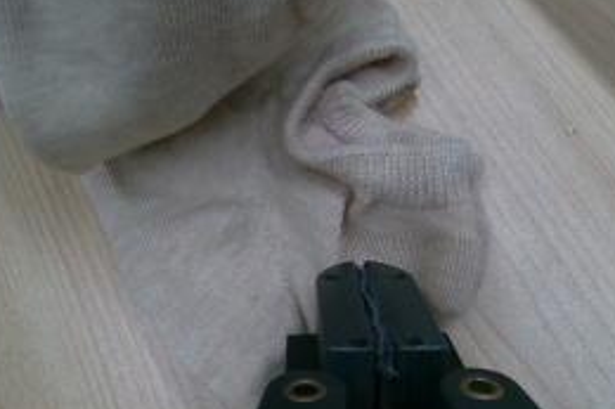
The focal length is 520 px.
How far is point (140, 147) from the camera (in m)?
0.122
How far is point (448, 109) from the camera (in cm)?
13.0
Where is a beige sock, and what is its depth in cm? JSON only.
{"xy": [329, 176], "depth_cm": 10.4}
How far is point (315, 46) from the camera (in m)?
0.111
